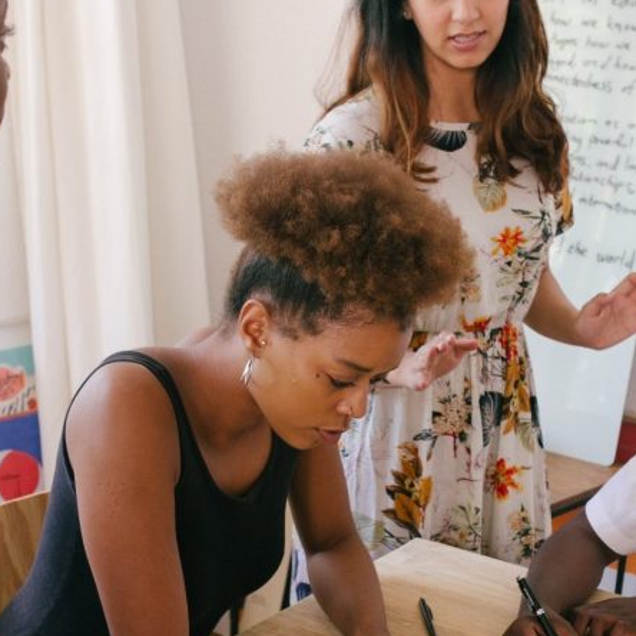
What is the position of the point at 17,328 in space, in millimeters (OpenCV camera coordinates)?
(-740, 27, 3191)

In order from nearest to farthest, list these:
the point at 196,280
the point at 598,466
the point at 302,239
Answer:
1. the point at 302,239
2. the point at 598,466
3. the point at 196,280

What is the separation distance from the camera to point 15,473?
3.21 m

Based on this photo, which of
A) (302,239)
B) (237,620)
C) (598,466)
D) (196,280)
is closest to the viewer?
(302,239)

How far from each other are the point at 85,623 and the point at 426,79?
1.12 metres

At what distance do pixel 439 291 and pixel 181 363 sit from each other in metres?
0.32

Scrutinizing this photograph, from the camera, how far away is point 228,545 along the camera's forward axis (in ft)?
5.17

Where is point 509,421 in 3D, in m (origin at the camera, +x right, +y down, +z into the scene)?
(0.33, 0.18, 2.21)

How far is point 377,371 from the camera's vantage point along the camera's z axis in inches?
58.2

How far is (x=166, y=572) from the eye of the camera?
4.44 feet

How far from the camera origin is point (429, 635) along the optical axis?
156cm

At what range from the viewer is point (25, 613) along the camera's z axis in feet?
5.23

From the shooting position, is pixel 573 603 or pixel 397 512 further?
pixel 397 512

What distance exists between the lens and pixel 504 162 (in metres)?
2.15

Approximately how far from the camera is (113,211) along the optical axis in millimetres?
3104

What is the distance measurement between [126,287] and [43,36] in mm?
612

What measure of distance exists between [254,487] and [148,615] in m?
0.29

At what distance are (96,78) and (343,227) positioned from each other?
182 centimetres

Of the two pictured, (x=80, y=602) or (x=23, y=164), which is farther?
(x=23, y=164)

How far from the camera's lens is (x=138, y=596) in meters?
1.33

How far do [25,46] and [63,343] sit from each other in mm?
705

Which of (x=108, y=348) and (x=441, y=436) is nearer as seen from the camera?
(x=441, y=436)

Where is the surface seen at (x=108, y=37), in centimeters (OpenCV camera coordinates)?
(-49, -66, 307)
